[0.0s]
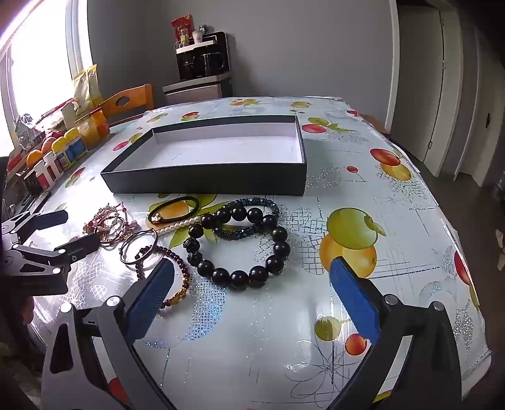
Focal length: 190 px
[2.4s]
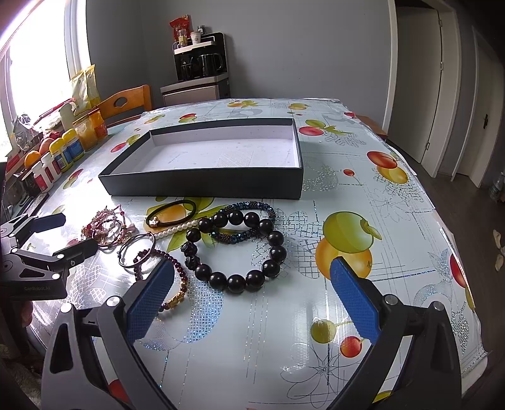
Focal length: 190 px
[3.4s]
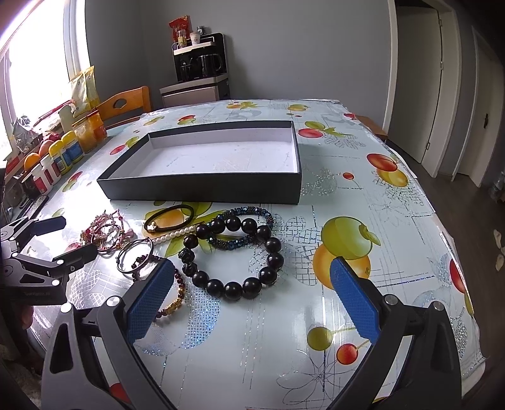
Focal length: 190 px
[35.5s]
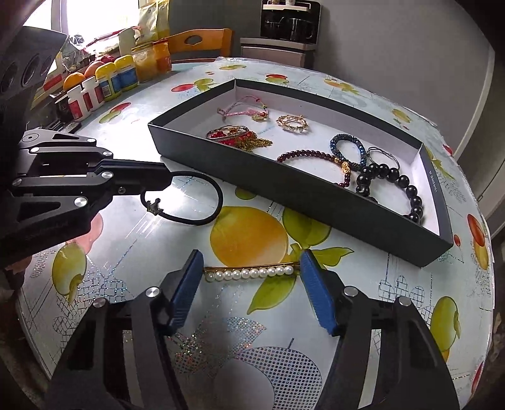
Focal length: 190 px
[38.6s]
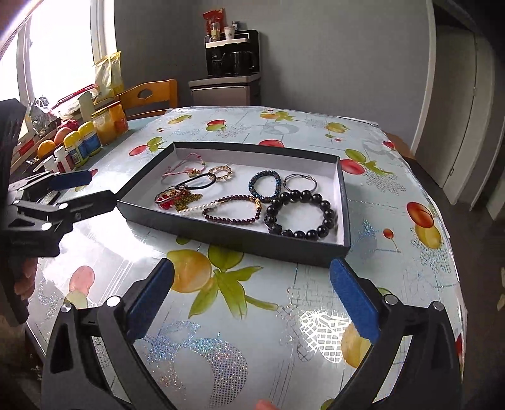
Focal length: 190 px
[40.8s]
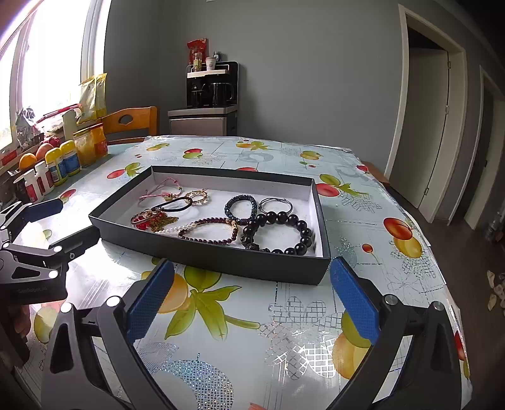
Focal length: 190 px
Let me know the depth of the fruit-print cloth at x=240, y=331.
Somewhere near 0.138 m.

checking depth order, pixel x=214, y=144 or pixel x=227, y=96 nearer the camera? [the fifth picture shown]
Pixel x=214, y=144 is closer to the camera.

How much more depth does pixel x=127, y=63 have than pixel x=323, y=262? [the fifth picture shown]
0.577 m behind.

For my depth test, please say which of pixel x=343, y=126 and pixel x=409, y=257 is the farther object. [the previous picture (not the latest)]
Pixel x=343, y=126.

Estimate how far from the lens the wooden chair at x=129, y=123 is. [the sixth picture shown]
0.730 m from the camera.

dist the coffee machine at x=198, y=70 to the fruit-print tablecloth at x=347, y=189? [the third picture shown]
Roughly 1.332 m.

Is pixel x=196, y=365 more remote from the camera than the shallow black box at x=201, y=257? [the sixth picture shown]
No

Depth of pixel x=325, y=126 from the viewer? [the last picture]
The camera is 1.288 m from pixel x=325, y=126.

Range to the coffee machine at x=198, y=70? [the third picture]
Somewhere near 1.061 m.

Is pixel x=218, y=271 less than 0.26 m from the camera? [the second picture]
Yes

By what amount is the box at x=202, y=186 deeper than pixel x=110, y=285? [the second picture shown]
The box at x=202, y=186 sits 0.074 m further back.

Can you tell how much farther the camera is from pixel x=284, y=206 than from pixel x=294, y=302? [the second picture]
0.076 m more distance.

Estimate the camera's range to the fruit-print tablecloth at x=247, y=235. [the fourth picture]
The fruit-print tablecloth at x=247, y=235 sits about 0.138 m away.

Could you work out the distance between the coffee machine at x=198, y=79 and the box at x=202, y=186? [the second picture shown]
Just about 1.093 m.

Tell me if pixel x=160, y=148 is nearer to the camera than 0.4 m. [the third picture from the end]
Yes

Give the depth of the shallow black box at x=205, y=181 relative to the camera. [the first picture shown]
The camera is 0.216 m from the shallow black box at x=205, y=181.

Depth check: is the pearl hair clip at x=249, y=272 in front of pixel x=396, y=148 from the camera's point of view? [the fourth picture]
Yes

